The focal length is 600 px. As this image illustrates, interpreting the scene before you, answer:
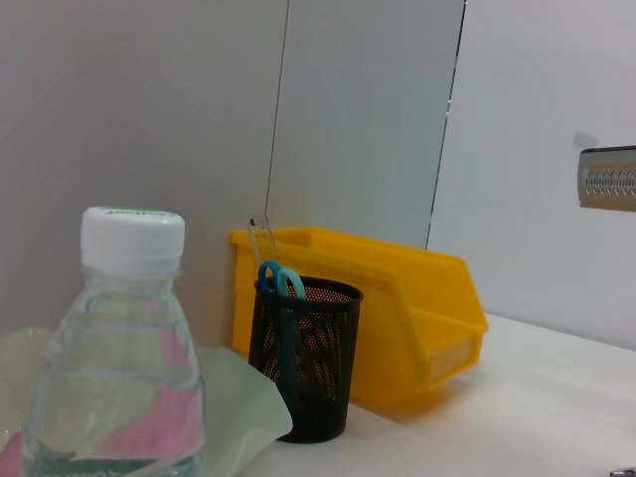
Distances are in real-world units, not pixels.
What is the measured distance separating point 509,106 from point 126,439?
0.816 m

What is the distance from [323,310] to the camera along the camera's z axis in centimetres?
42.0

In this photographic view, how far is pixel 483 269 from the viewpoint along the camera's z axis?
0.920m

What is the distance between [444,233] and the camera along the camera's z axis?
948 mm

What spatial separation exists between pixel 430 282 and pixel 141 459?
447 mm

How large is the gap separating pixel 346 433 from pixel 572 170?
0.566 meters

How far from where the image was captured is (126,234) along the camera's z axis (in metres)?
0.189

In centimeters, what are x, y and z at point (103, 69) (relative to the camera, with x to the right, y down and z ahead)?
(-14.9, -12.4, 44.0)

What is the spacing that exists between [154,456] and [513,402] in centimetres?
45.0

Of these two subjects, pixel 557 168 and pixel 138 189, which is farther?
pixel 557 168

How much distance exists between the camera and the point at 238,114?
1.845 ft

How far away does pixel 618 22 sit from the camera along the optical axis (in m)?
0.805

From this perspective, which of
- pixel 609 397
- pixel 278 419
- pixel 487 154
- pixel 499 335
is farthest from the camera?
pixel 487 154

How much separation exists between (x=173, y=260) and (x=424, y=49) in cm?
71.6

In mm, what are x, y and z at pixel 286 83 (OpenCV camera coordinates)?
(-24, -158, 610)

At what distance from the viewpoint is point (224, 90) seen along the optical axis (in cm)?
54.1

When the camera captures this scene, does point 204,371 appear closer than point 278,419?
No

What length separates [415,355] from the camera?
478 mm

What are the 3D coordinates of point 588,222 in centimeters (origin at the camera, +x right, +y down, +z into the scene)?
(38.1, -2.5, 83.9)

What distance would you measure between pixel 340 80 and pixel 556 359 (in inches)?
16.33

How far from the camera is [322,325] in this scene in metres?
0.425

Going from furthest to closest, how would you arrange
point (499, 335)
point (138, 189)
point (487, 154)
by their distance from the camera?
point (487, 154) > point (499, 335) > point (138, 189)

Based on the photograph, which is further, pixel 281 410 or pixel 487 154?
pixel 487 154
